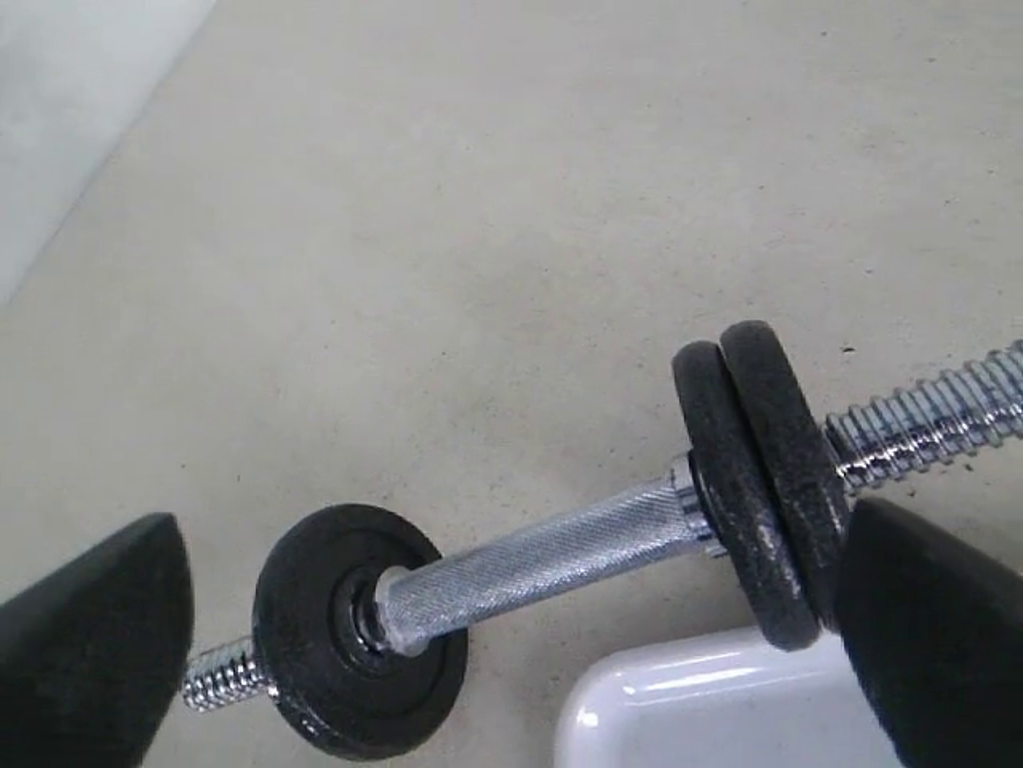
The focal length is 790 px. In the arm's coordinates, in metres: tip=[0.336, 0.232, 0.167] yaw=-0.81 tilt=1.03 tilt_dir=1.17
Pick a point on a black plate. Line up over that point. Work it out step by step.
Black plate: at (792, 466)
Going straight down, the gripper lands at: (819, 710)
Offset right in the image ~ 0.032 m (as if seen from straight overhead; perspective puts the point's pixel left of the landing spot)
Offset up in the image ~ 0.029 m
Image right, in the arm's axes = (cos(yaw), sin(yaw)) = (cos(-0.81), sin(-0.81)) = (0.689, -0.724)
Image up, in the arm's axes = (-sin(yaw), cos(yaw)) = (0.724, 0.689)
Move = offset right * image right + offset up * image up = 0.032 * (0.689, -0.724) + 0.029 * (0.724, 0.689) = (0.043, -0.003) m
New position = tip + move = (0.336, 0.232) + (0.043, -0.003) = (0.379, 0.229) m
Distance to move = sqrt(0.043**2 + (-0.003)**2) = 0.043 m
Lined up to begin with (within 0.02 m)? 0.043 >= 0.02, so no
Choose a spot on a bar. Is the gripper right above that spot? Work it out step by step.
Bar: at (531, 560)
Going straight down, the gripper lands at: (819, 710)
Offset right in the image ~ -0.044 m
Offset up in the image ~ 0.028 m
Image right, in the arm's axes = (cos(yaw), sin(yaw)) = (cos(-0.81), sin(-0.81)) = (0.689, -0.724)
Image up, in the arm's axes = (-sin(yaw), cos(yaw)) = (0.724, 0.689)
Move = offset right * image right + offset up * image up = -0.044 * (0.689, -0.724) + 0.028 * (0.724, 0.689) = (-0.010, 0.051) m
New position = tip + move = (0.336, 0.232) + (-0.010, 0.051) = (0.326, 0.283) m
Distance to move = sqrt((-0.010)**2 + 0.051**2) = 0.052 m
Lined up (within 0.02 m)? 0.052 >= 0.02, so no
